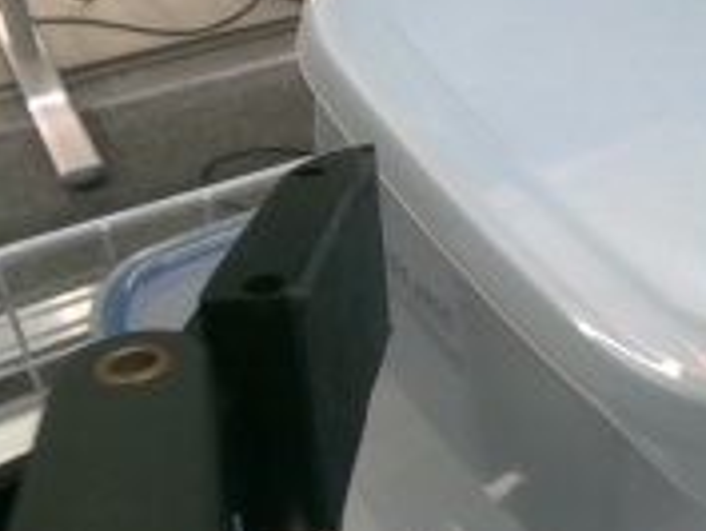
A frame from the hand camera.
For this image, is the camera closer to point (77, 97) or not, when compared with point (145, 417)? Return a boolean.
Answer:
false
What's the distance to point (213, 373) from the camera position (cm)? Tell me briefly.
Answer:
The camera is separated from point (213, 373) by 8.0 cm.
So how far is point (77, 97) from point (356, 365) (cm)? Tell me briefly.
Answer:
A string stretched from point (77, 97) to point (356, 365) would measure 166.8 cm.
Which would the camera see as farther away: point (137, 21) or point (285, 269)? Tell me briefly.
Answer:
Comparing how far point (137, 21) and point (285, 269) are from the camera, the farther is point (137, 21).
How far is point (285, 269) away from point (137, 21) (cm)? Tell me briefly.
Answer:
Point (137, 21) lies at a distance from point (285, 269) of about 185.7 cm.
Checking: how far is point (145, 317) from my camera right now (cm)? Tell me briefly.
Answer:
The estimated depth of point (145, 317) from the camera is 18.8 cm.
What's the depth to point (356, 365) (cm)? Tell me briefly.
Answer:
In camera coordinates, point (356, 365) has a depth of 9.8 cm.
What is the true 3D distance from point (213, 373) to point (145, 317) (cm)? Tell me briefly.
Answer:
A straight line from point (213, 373) to point (145, 317) would be 11.2 cm long.
